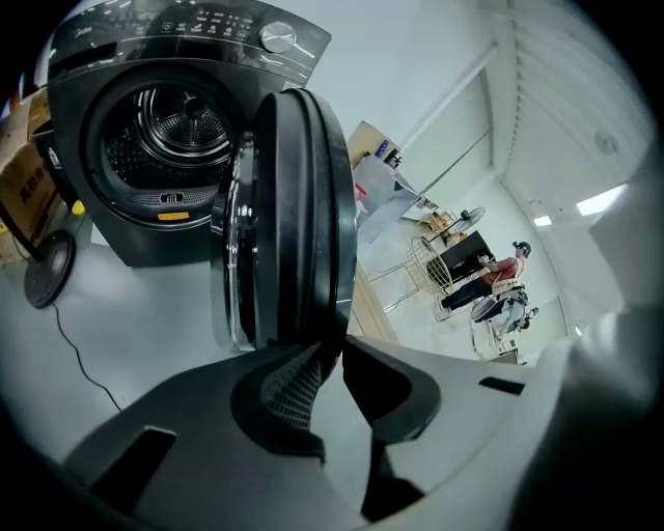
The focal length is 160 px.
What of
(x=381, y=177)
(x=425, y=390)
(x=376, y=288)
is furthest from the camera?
(x=376, y=288)

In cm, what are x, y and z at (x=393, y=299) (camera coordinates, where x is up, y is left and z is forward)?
(-39.1, -66.9, 162.4)

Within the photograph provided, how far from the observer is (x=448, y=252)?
2255 millimetres

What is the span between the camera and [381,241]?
2.170 m

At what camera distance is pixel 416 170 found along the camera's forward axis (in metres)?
2.108

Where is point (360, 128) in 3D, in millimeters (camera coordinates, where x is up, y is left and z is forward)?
(1102, -228, 1029)

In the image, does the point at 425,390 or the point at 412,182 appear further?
the point at 412,182

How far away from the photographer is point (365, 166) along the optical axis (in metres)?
1.278

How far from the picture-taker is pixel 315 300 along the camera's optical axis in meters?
0.091

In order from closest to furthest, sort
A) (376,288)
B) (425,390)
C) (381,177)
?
(425,390) < (381,177) < (376,288)

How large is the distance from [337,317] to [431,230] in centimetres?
455.2

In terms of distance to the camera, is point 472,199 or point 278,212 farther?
point 472,199

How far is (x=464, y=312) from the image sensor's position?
8.250ft

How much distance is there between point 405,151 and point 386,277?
1.448 metres

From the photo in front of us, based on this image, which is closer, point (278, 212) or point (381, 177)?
point (278, 212)

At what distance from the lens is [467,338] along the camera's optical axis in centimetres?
214.7

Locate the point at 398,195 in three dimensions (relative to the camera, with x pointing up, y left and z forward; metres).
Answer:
(0.574, -0.560, 1.202)

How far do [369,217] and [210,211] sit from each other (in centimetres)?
122.4

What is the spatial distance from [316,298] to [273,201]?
0.197 ft

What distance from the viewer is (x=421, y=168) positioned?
82.75 inches

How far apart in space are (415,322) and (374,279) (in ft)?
2.377

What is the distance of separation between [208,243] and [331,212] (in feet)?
2.177

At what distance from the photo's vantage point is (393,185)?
1.134 metres
